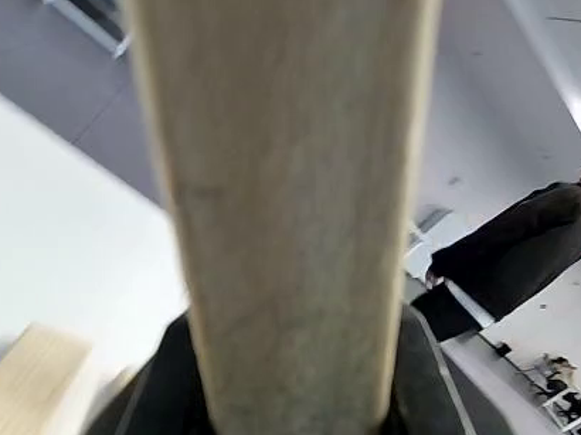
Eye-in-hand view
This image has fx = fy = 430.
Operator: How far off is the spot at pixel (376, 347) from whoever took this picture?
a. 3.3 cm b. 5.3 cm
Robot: b
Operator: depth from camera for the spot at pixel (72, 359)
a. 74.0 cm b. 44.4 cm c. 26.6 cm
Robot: c
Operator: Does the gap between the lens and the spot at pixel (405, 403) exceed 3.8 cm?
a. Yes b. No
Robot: a
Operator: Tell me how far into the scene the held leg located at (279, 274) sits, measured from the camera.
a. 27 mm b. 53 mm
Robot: b
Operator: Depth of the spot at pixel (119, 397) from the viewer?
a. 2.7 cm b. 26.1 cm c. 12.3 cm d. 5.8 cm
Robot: d
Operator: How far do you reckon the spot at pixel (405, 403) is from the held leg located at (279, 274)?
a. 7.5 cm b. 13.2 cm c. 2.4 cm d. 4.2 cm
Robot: c
